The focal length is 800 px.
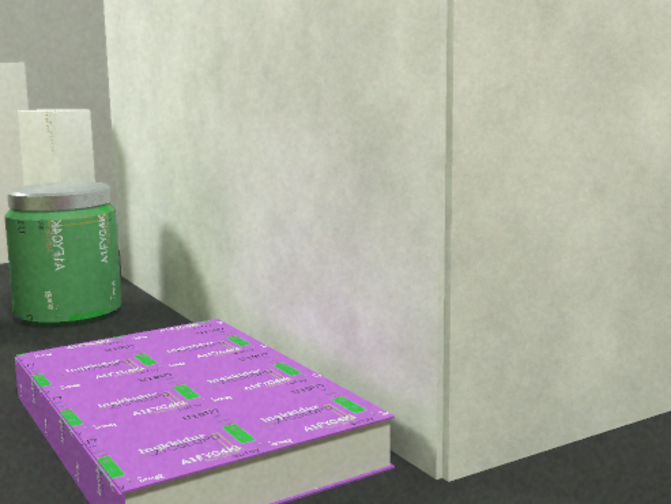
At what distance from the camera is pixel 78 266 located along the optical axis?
2.034ft

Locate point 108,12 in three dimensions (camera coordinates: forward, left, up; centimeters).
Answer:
(73.7, 21.3, 22.4)

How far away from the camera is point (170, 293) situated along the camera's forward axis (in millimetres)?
678

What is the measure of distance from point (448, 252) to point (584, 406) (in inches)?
5.03

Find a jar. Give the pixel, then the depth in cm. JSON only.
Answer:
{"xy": [63, 254], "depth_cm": 61.3}

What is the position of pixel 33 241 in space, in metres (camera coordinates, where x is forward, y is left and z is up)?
(0.610, 0.234, 0.008)

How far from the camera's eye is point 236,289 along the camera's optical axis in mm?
559

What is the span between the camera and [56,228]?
608 mm

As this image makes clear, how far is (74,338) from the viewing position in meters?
0.600

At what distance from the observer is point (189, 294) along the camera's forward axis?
63.9 cm

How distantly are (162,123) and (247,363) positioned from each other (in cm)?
26.4

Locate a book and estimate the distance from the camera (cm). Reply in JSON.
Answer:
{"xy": [195, 428], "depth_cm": 37.6}

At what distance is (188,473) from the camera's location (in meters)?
0.333

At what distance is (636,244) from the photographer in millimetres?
425

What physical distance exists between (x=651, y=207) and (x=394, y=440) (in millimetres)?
179
